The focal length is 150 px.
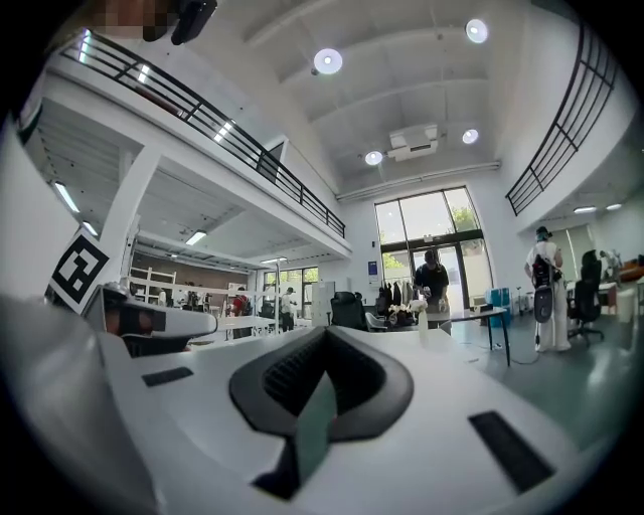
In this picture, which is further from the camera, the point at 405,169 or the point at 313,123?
the point at 405,169

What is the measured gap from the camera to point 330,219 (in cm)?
482.7

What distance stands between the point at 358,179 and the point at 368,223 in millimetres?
1932

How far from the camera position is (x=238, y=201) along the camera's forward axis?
1903mm

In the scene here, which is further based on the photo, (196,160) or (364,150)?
(364,150)

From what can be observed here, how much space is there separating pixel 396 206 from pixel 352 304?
4485 millimetres

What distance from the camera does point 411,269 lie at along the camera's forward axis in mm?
4431

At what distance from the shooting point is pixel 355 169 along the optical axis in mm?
5372

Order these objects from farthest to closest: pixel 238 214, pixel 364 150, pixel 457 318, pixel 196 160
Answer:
1. pixel 364 150
2. pixel 457 318
3. pixel 238 214
4. pixel 196 160

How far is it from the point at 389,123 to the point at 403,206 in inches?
110.17

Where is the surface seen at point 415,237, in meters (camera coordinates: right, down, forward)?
(2.911, -0.572, 4.579)

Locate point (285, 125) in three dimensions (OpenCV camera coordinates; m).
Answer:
(-1.082, -3.433, 3.226)

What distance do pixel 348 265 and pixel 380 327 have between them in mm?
3435

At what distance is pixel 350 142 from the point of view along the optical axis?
13.932ft

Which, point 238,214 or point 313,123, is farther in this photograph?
point 313,123

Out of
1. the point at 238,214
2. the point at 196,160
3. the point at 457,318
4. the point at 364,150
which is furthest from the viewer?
the point at 364,150

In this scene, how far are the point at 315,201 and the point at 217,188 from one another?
2.954 m

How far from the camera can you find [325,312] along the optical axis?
487.7 cm

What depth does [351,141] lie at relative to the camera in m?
4.202

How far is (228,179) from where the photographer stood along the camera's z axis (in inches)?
65.14

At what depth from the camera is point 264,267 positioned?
2.213m

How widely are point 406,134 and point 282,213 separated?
401.5cm

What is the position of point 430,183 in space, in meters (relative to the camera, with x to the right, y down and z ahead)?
(3.536, -2.449, 4.328)
